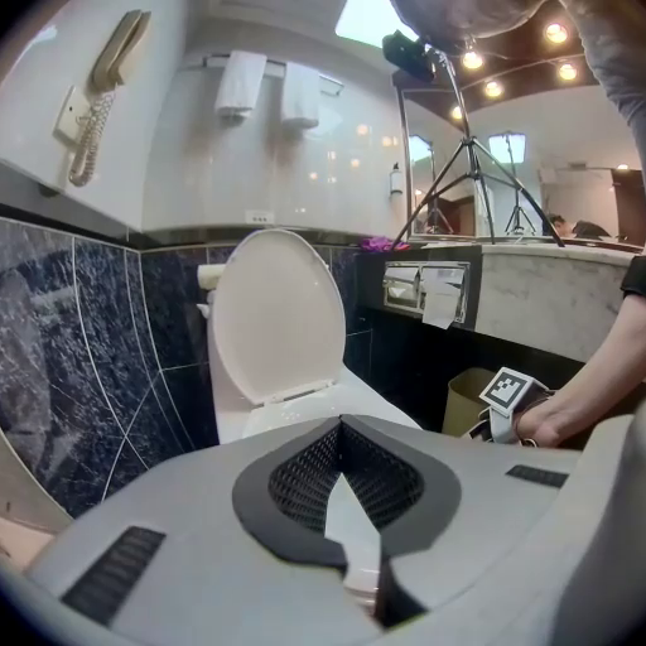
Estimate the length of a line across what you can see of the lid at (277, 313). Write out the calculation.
Actual size ~ 34.4 cm
Edge pixels: (213, 332), (338, 296)
Size in the image = sqrt((338 - 213)**2 + (332 - 296)**2) = 130 px
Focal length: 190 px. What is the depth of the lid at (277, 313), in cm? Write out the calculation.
Distance from the camera = focal length * actual size / size in the image = 190 * 34.4 / 130 = 50.3 cm
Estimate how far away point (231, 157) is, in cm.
48.1
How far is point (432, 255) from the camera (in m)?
0.514
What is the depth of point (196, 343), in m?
0.575
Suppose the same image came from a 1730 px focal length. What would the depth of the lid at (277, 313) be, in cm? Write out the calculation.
Distance from the camera = focal length * actual size / size in the image = 1730 * 34.4 / 130 = 457.8 cm
